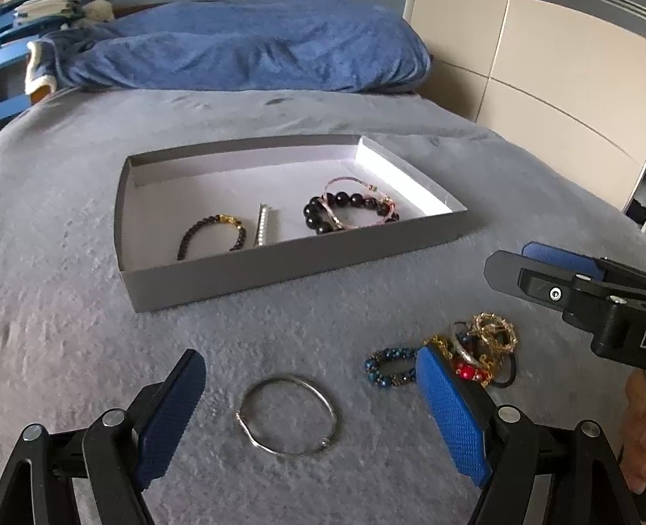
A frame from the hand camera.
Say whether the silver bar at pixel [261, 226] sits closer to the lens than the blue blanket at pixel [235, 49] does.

Yes

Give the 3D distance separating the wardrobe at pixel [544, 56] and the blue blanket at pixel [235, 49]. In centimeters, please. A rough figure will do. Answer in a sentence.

The real-world distance between the wardrobe at pixel [544, 56] and the blue blanket at pixel [235, 49] is approximately 129 cm.

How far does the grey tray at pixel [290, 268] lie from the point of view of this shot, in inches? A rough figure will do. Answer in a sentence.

Along the camera's viewing axis, the grey tray at pixel [290, 268] is 8 in out.

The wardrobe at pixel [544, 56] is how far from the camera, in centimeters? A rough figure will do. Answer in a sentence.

In camera coordinates, the wardrobe at pixel [544, 56] has a depth of 93 cm.

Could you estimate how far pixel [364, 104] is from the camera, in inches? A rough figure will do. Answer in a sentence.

The depth of pixel [364, 104] is 31 in.

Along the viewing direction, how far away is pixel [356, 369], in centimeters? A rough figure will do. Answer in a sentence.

Pixel [356, 369] lies at roughly 17 cm from the camera.

